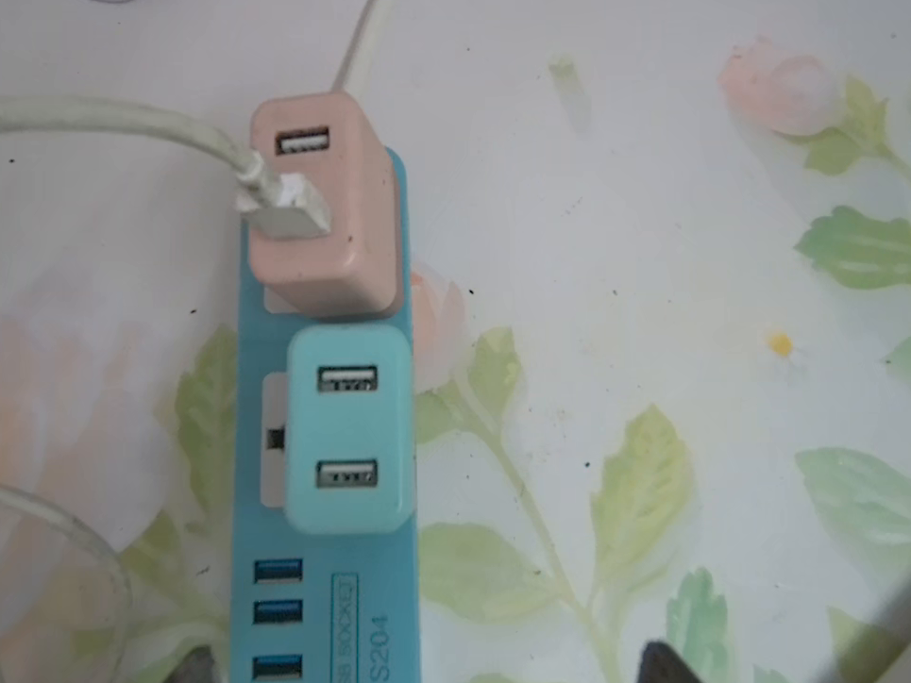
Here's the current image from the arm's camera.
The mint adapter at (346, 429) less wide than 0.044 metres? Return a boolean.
true
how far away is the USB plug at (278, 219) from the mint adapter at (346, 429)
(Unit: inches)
1.6 inches
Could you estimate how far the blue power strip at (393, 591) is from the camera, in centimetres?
16.6 centimetres
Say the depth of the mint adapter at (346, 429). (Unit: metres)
0.130 metres
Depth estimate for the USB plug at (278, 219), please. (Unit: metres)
0.125 metres
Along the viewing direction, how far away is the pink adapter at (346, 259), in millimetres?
135 millimetres
